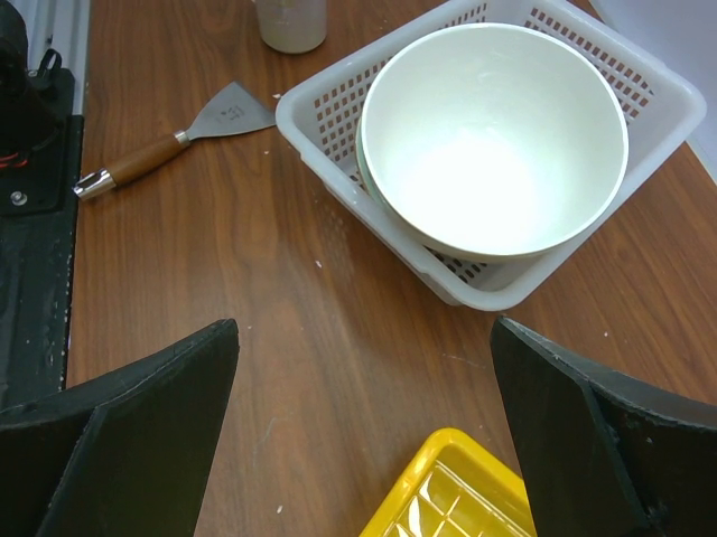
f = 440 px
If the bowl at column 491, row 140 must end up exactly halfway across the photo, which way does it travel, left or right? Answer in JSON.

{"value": "left"}

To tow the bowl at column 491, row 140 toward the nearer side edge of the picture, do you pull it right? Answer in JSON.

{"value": "yes"}

